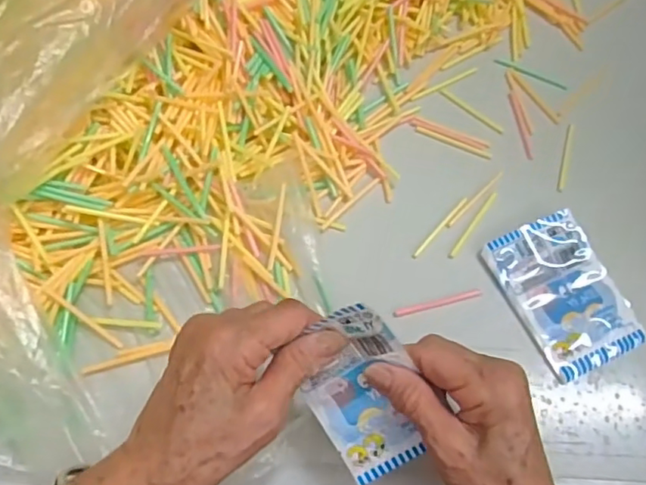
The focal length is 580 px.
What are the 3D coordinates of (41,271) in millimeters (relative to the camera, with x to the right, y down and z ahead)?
(-191, 20, 407)

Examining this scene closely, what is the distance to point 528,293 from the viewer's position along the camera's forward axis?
0.389 metres

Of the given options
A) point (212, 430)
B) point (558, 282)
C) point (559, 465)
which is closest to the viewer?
point (212, 430)

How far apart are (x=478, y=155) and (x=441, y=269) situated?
10.3cm

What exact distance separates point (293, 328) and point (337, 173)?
7.23 inches

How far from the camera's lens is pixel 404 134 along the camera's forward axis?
457 mm

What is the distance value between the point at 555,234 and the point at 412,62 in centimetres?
19.1

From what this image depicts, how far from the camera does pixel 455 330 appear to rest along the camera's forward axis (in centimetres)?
38.6

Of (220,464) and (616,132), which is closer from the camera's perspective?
(220,464)

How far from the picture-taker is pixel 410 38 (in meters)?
0.487

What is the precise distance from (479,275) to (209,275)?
0.625 feet

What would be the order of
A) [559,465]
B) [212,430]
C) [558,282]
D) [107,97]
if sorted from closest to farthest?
[212,430] < [559,465] < [558,282] < [107,97]

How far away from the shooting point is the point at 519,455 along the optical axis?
0.260 m

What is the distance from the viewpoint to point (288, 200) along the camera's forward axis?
41.2 cm

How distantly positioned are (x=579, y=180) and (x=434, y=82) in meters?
0.142

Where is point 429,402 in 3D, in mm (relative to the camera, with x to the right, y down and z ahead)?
(54, 81, 283)

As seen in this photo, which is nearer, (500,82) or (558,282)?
(558,282)

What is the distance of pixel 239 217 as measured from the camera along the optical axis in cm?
41.9

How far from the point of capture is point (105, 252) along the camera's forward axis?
41.6cm

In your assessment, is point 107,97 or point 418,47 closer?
point 107,97

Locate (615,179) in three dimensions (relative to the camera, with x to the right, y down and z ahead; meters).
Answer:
(0.223, -0.047, 0.426)

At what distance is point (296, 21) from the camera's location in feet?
1.514

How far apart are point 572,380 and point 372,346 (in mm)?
158
